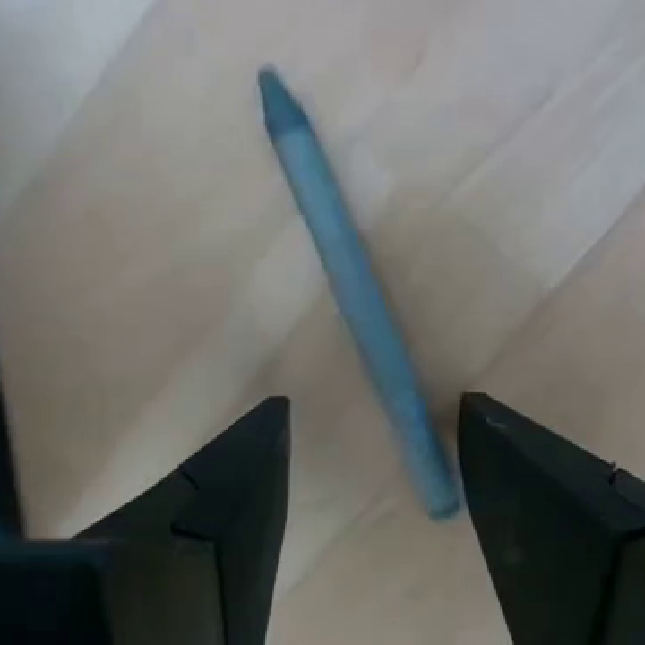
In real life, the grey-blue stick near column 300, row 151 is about 92 mm long.
